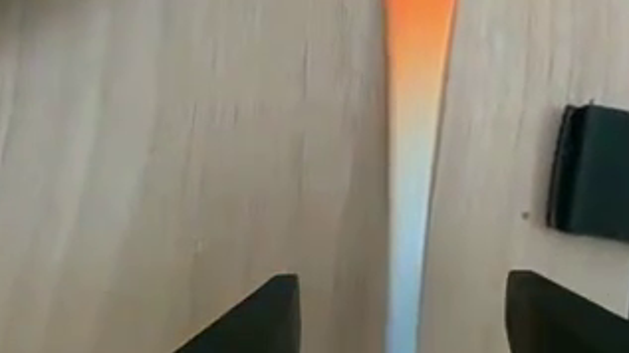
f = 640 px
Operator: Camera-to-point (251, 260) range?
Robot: ~115mm
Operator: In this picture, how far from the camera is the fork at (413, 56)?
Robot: ~119mm
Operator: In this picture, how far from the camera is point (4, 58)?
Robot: ~112mm
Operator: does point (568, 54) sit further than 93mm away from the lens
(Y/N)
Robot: Y
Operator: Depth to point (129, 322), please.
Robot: ~112mm
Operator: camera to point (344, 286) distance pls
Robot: ~116mm
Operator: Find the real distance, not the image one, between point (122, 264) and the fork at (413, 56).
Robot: ~64mm
